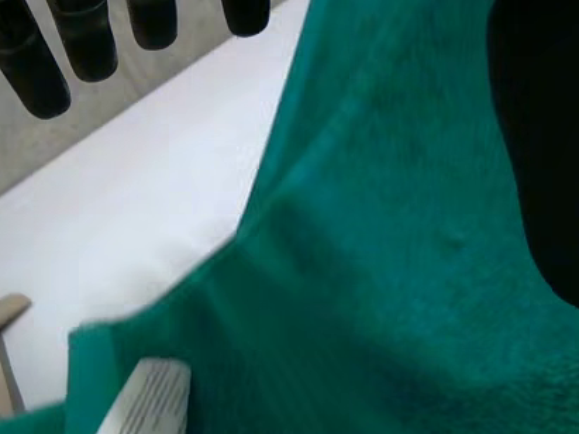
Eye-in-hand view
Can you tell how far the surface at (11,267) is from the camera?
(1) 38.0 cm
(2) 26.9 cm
(1)
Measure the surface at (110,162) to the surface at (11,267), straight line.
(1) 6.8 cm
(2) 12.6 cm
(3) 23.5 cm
(2)
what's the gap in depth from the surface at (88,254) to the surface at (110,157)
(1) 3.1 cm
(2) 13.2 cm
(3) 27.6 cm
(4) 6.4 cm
(2)
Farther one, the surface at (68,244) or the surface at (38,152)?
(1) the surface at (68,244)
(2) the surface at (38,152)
(2)
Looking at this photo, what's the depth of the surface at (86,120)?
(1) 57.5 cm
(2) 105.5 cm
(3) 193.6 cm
(1)
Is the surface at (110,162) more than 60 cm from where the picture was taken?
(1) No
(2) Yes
(1)
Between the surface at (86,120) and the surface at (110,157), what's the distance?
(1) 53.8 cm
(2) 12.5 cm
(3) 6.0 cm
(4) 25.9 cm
(2)
